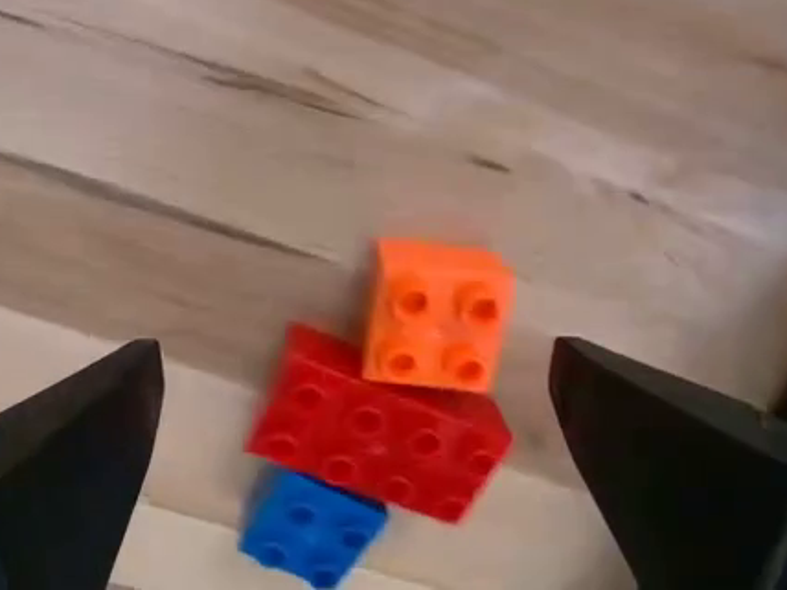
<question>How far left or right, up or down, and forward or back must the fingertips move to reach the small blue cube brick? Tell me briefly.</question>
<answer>Head 0.8 centimetres to the left, 7.2 centimetres down and 3.5 centimetres forward.</answer>
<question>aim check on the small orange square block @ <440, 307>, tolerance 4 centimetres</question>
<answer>Yes</answer>
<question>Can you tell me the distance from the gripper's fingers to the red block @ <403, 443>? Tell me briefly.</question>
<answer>5.6 centimetres from the fingertips.</answer>
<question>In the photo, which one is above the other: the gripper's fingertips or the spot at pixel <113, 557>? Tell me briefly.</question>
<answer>The gripper's fingertips appear above the spot at pixel <113, 557> in the photo.</answer>
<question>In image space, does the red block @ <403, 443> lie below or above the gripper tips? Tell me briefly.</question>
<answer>The red block @ <403, 443> appears below the gripper tips in the image.</answer>
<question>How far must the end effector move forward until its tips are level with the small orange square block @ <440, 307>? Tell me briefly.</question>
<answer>3.5 centimetres.</answer>
